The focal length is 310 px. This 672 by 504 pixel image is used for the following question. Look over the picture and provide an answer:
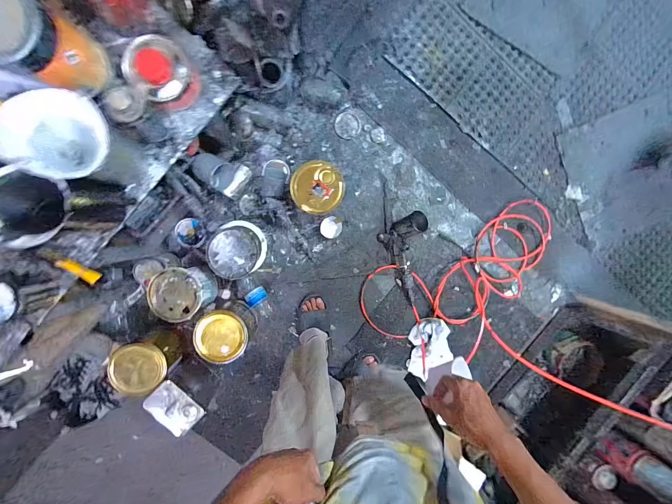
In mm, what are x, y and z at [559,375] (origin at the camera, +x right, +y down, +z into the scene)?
(837, 461, 1163)

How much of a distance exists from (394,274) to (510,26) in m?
1.02

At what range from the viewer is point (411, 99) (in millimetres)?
1149

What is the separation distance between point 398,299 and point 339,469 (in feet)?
2.50

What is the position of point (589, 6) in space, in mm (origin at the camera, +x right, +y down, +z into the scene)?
(952, -921, 1168)

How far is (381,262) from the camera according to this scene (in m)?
1.18

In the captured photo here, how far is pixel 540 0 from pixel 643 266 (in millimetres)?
1118

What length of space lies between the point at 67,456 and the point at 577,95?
2359 millimetres

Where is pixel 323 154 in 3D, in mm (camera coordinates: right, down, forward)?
(-44, -356, 1134)

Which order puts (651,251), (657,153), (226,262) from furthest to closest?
(651,251) → (657,153) → (226,262)

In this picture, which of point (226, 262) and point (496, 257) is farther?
point (496, 257)

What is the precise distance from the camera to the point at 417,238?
47.00 inches

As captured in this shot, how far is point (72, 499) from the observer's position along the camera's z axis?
1.18 m

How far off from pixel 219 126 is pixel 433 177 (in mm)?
761

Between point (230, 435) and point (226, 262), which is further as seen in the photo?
point (230, 435)

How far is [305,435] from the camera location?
0.54m

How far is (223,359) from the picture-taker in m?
0.94

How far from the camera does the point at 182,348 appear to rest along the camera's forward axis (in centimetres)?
110.3

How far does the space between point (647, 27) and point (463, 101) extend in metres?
0.78

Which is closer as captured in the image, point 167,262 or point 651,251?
point 167,262

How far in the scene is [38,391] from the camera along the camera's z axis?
3.164 ft

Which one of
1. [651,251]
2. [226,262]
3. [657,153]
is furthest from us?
[651,251]

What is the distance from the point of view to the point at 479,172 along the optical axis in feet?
3.90
